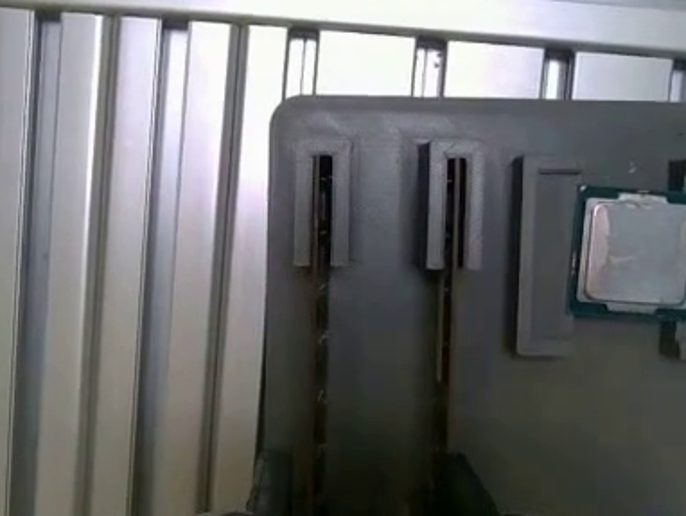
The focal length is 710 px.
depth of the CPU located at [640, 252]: 20.3cm
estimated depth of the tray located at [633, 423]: 22.0cm
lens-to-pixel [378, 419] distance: 21.8cm
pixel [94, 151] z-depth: 21.7cm
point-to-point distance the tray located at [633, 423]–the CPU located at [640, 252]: 5.5cm
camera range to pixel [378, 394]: 21.8cm
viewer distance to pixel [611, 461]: 22.1cm
